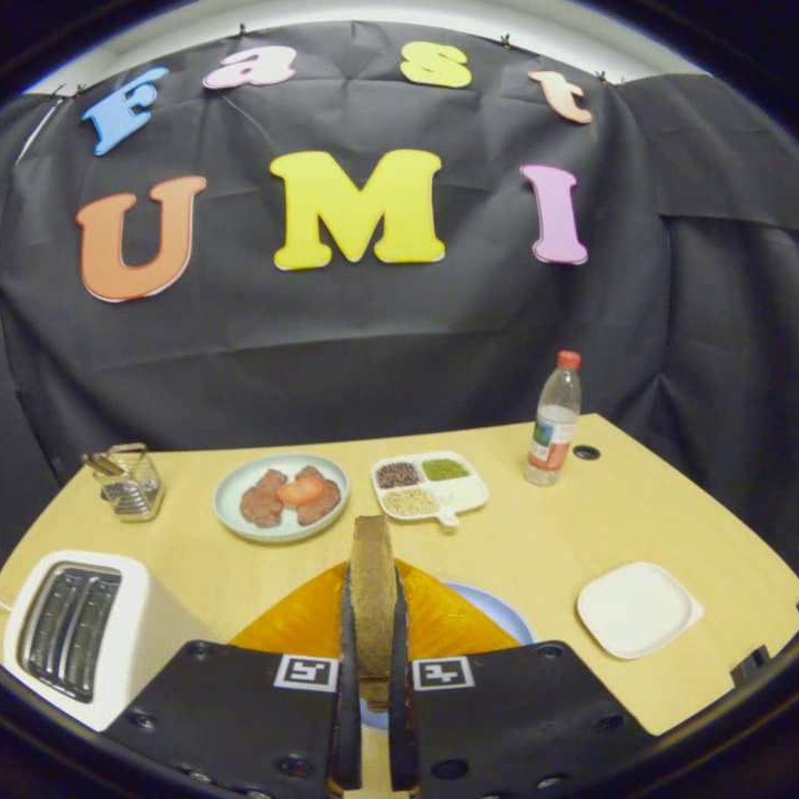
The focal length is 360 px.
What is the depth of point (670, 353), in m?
0.791
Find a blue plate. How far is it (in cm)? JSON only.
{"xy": [497, 612], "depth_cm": 27.8}
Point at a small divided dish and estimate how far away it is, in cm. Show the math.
Location: (428, 486)
Opposite edges: (377, 497), (484, 484)
Apparent size = sqrt((484 - 377)^2 + (497 - 484)^2) = 108 px
Actual size: about 16.0 cm
Distance = focal length * actual size / apparent size = 360 * 16.0 / 108 = 53.3 cm
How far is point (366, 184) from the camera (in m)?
0.606
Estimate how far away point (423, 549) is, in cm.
40.5
